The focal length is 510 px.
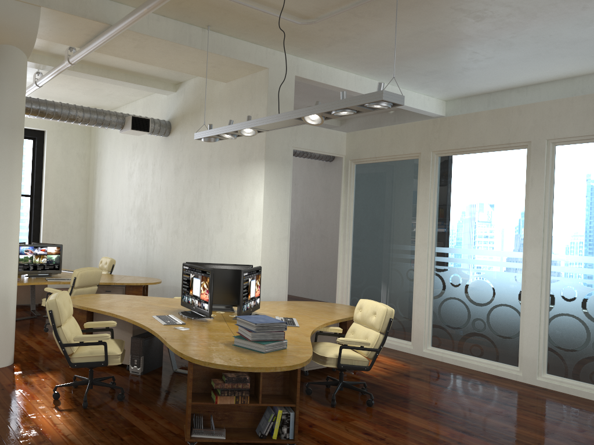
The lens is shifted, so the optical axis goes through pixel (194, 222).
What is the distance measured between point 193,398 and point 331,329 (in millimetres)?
2228

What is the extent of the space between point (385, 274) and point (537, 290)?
2172mm

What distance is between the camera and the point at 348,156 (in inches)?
339

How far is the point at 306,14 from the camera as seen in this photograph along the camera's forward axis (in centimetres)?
643

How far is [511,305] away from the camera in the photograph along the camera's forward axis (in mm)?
6477

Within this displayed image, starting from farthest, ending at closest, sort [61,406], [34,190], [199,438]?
[34,190], [61,406], [199,438]

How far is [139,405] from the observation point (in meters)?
4.88

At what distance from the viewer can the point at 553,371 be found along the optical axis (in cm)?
607

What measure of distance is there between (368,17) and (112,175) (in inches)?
285

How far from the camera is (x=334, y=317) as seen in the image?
594 cm

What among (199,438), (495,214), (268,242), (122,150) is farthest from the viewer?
(122,150)

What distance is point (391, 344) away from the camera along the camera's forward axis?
25.6 ft

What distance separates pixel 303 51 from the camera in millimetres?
7769

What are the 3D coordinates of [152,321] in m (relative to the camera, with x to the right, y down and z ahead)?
(-0.42, 1.01, 5.21)

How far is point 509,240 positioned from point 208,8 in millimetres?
4791

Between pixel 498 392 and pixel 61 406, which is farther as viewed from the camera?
pixel 498 392

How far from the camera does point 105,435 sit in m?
4.17

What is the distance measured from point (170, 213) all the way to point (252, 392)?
19.7 ft

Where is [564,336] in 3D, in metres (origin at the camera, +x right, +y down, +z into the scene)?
(4.31, 1.33, 5.98)

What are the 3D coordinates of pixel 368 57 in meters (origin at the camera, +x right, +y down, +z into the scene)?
(2.68, -2.54, 7.90)

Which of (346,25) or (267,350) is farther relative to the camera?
(346,25)

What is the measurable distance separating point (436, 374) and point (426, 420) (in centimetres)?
186
